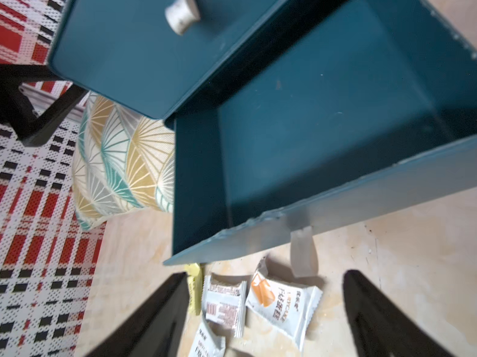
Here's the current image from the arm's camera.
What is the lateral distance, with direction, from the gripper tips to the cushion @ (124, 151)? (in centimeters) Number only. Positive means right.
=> -19.5
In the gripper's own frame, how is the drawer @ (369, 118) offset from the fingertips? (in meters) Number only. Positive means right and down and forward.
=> [0.075, -0.055, 0.084]
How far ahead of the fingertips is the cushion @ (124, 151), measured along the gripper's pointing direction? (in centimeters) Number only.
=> 20.3
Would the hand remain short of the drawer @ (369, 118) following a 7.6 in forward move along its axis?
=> No.
